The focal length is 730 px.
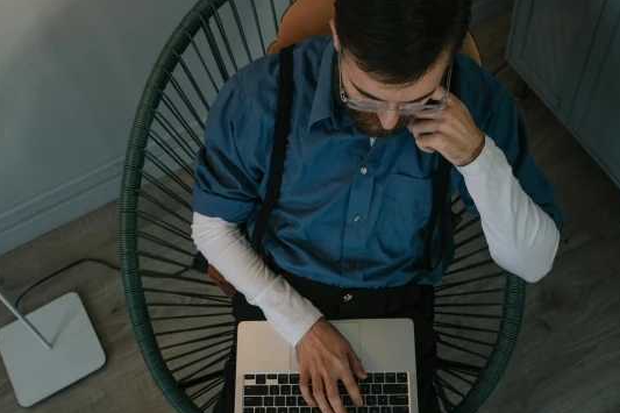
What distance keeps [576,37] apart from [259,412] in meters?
1.13

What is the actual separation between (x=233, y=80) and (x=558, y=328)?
3.52 ft

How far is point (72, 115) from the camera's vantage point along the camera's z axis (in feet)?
5.64

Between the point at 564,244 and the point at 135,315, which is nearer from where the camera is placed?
the point at 135,315

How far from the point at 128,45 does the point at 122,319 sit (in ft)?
2.23

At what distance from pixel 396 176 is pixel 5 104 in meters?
0.93

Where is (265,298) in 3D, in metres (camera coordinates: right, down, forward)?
(-0.07, 0.16, 1.22)

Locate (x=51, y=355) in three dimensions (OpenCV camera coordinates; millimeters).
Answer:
(-636, 367, 1772)

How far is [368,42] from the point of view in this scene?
0.89 m

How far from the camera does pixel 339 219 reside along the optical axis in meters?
1.22

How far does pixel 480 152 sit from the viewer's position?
1040 millimetres

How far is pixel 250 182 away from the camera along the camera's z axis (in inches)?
47.5

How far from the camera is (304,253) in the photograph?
4.16 feet

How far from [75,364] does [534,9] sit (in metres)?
1.43

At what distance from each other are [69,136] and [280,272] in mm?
749

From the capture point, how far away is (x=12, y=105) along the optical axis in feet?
5.25

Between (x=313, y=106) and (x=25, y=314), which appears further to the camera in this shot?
(x=25, y=314)

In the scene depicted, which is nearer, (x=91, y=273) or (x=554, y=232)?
(x=554, y=232)

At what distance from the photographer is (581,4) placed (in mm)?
1628

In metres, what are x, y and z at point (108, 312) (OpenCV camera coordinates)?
(-0.52, 0.27, 1.85)

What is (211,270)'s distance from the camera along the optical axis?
1344 millimetres
